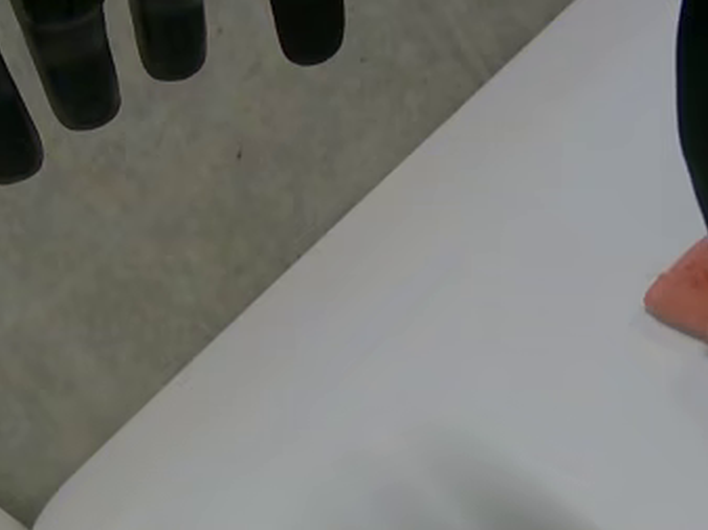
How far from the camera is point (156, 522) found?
50.4cm

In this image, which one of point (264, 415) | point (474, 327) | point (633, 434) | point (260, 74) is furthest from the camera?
point (260, 74)

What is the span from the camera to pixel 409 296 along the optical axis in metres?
0.50

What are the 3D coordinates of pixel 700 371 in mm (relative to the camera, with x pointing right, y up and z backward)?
(125, -39, -297)

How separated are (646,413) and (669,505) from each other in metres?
0.04

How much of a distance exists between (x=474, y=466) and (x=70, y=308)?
17.59 inches

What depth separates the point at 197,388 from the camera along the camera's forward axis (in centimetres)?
64.3

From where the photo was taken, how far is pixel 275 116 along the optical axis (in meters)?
0.70

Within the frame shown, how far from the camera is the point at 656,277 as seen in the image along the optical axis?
355 mm

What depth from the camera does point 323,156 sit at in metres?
0.72

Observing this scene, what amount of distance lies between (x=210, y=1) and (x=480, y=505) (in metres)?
0.49

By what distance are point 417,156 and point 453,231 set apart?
7.79 inches

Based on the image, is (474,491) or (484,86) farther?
(484,86)

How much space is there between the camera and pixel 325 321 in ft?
1.87

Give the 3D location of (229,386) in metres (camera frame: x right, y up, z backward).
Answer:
(-0.092, -0.090, -0.598)

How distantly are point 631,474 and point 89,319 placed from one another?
1.688 ft

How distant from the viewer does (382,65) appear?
2.362ft

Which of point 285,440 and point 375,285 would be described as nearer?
point 285,440

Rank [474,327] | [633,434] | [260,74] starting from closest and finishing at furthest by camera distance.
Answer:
[633,434] → [474,327] → [260,74]

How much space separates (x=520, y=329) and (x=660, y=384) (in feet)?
0.31

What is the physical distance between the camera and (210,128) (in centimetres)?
68.6

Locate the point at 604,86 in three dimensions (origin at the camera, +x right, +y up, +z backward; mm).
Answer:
(161, 113, -551)

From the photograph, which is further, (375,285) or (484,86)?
(484,86)
